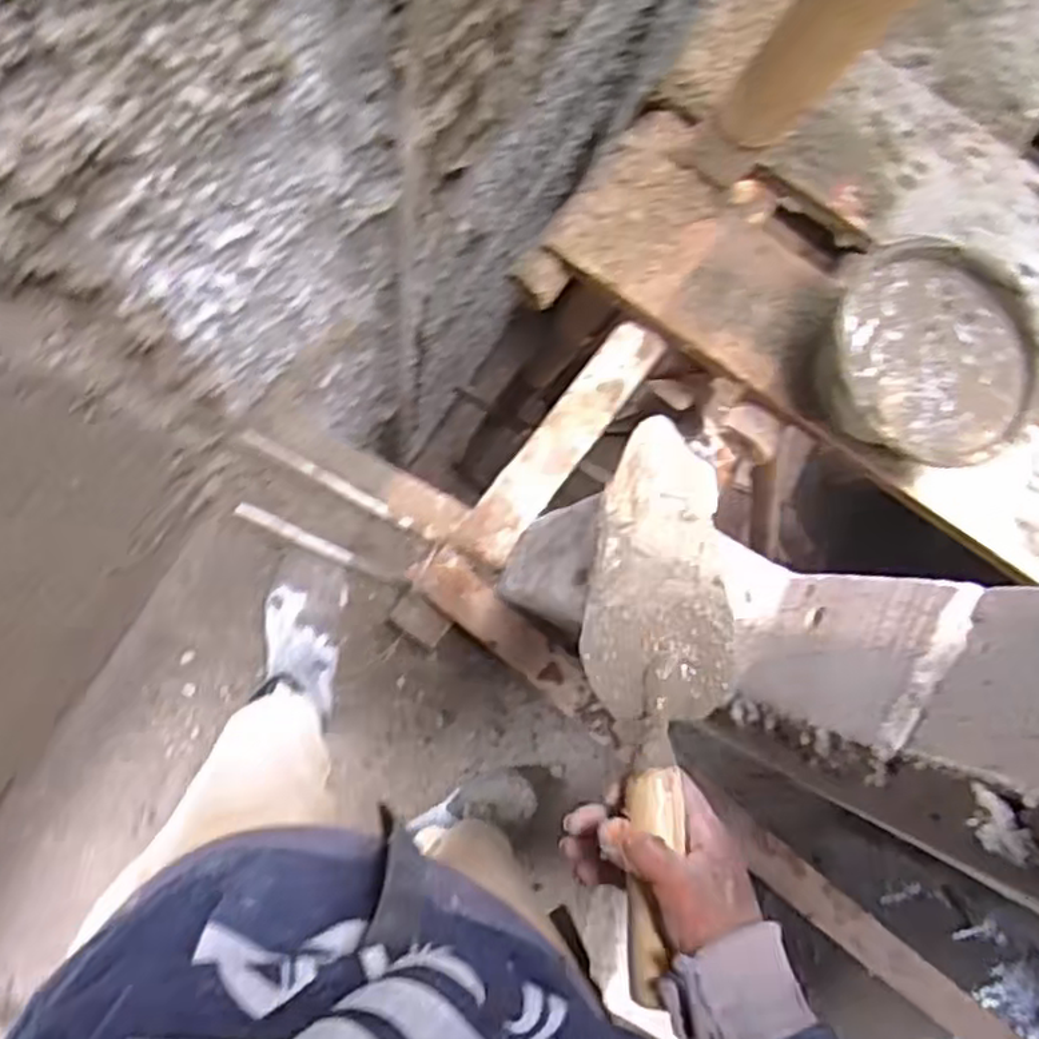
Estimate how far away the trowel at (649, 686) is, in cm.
51.2
